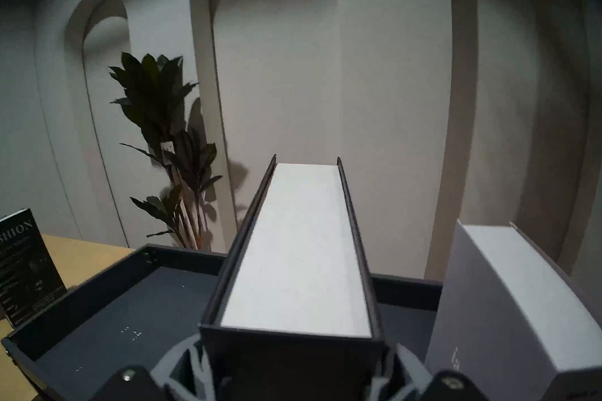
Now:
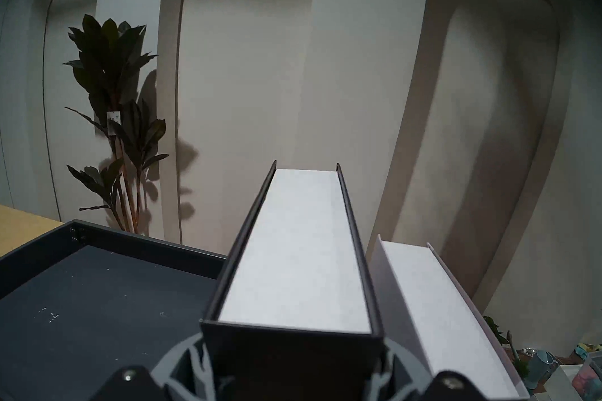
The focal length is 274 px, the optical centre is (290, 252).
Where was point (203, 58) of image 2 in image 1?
[242, 78]
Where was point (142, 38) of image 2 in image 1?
[181, 68]
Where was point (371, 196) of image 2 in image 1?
[428, 188]
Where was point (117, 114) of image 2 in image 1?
[170, 144]
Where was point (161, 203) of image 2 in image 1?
[220, 222]
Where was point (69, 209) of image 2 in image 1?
[136, 237]
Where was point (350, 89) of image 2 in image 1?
[390, 82]
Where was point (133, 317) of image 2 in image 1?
hidden
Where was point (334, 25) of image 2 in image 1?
[363, 22]
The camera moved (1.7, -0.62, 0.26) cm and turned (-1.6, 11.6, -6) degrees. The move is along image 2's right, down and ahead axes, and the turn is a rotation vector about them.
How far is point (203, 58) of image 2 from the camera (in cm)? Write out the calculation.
Same point in image 1: (242, 78)
Lens distortion: too large to triangulate
Depth ≈ 142.7 cm
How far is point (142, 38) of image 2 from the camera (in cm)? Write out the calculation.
Same point in image 1: (181, 68)
Lens distortion: too large to triangulate
Depth ≈ 124.2 cm
